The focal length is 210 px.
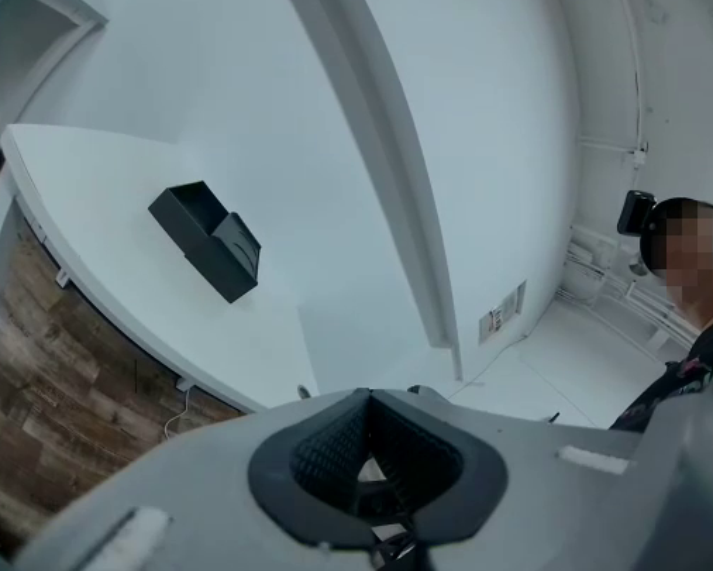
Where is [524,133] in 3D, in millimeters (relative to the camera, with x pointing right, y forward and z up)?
(836, 759, 772)

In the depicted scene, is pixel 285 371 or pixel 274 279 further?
pixel 274 279

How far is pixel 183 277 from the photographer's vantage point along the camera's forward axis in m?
0.32

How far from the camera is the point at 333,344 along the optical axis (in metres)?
1.14

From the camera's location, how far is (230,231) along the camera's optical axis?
17.81 inches

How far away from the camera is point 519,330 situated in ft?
5.91

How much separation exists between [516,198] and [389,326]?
102.2cm

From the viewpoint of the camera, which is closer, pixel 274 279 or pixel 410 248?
pixel 274 279

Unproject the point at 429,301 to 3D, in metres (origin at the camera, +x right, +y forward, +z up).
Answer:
(0.446, 1.264, -0.095)

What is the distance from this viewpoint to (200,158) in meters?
0.53

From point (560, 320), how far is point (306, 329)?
2.61 metres

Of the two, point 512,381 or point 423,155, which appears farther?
point 512,381

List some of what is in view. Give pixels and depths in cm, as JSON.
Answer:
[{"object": "box", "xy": [210, 243], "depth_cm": 35.6}]

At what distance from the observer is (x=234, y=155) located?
0.57 meters

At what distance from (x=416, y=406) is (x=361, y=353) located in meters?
1.23

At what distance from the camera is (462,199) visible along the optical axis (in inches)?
31.38

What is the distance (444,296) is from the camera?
1171 mm

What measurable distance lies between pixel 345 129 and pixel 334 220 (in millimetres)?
339
